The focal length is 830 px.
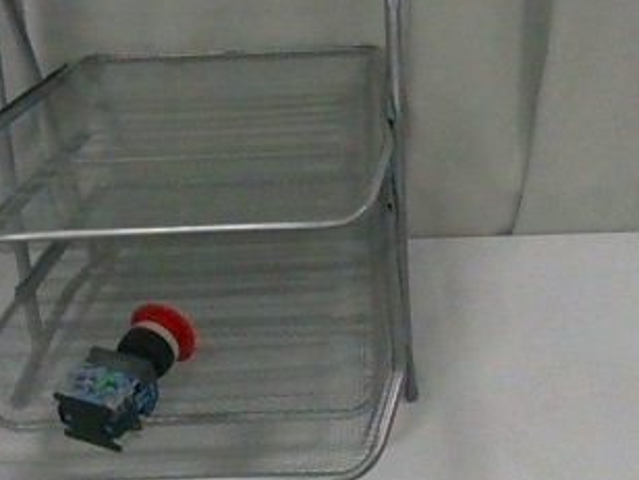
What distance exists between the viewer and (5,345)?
0.54 m

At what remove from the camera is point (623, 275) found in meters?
0.69

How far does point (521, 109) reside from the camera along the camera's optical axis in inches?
28.11

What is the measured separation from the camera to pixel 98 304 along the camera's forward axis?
0.66 metres

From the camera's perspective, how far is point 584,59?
68.5 cm

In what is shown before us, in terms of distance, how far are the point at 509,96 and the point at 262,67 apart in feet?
0.68

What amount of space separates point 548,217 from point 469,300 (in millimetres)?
151

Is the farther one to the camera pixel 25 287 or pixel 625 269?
pixel 625 269

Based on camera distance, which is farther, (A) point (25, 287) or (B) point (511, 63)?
(B) point (511, 63)

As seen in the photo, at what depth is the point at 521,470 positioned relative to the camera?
47.7 centimetres

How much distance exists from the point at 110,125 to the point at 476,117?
30.5 cm

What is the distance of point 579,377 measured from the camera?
560mm

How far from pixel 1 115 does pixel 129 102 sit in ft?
0.48

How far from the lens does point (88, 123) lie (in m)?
0.70

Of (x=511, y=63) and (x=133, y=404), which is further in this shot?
(x=511, y=63)

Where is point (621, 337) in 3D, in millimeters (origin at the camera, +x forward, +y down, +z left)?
(607, 73, -226)

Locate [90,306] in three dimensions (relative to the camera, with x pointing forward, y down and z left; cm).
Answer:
(65.8, 5.3, 18.1)

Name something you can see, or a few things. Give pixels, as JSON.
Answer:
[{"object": "rack", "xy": [181, 219]}]
